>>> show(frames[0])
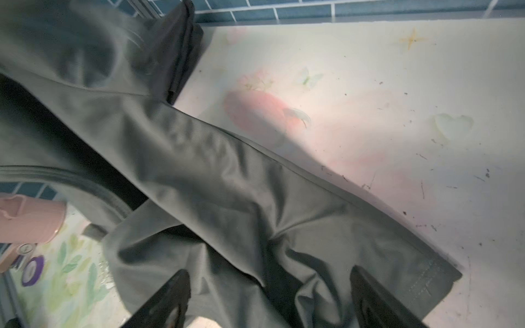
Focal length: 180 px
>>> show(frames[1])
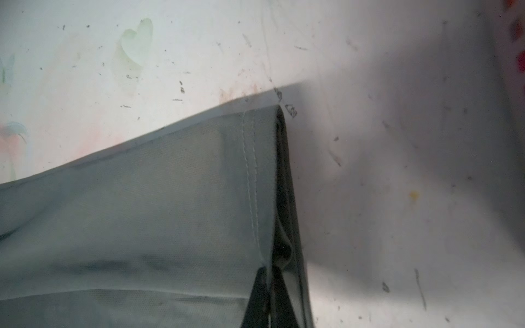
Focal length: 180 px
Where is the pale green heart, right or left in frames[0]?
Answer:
right
